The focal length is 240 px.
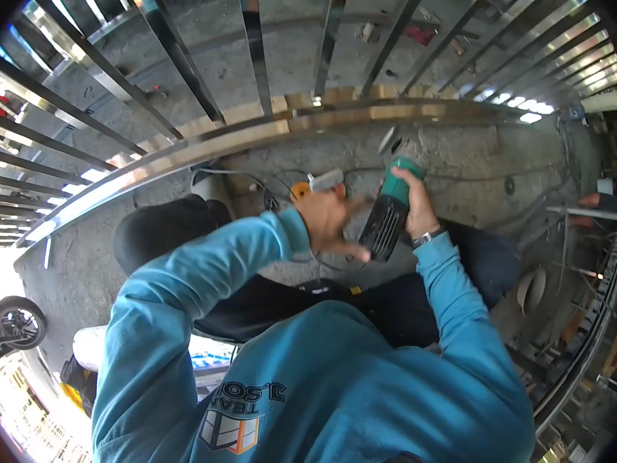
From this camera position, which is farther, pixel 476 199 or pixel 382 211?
pixel 476 199

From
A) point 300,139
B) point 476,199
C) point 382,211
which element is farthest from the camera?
point 476,199

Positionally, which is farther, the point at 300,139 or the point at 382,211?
the point at 300,139

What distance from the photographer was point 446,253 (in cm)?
34.7

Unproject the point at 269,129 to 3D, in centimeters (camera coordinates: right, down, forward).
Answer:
(-14.0, -36.3, 78.4)

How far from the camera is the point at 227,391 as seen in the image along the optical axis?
173 mm

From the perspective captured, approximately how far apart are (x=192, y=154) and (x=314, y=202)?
113.9 cm

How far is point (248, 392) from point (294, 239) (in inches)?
8.42

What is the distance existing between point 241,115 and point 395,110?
444mm

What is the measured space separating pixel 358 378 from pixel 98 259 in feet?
3.79

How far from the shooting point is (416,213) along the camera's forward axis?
38.5 cm

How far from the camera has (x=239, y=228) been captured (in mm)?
325

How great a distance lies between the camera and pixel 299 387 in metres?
0.21

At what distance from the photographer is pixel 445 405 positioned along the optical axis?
0.16 meters

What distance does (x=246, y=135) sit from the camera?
0.81m

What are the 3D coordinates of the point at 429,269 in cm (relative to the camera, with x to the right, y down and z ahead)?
(20.6, 6.5, 36.5)

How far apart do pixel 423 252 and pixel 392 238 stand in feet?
0.21

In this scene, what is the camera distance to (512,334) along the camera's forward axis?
106.4cm

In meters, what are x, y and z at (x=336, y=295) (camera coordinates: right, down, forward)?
(0.084, 0.192, 0.693)

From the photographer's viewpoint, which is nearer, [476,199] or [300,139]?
[300,139]

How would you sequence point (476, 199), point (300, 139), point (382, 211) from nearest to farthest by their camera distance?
point (382, 211)
point (300, 139)
point (476, 199)

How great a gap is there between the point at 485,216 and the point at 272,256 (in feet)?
3.54

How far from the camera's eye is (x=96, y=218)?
0.72 meters
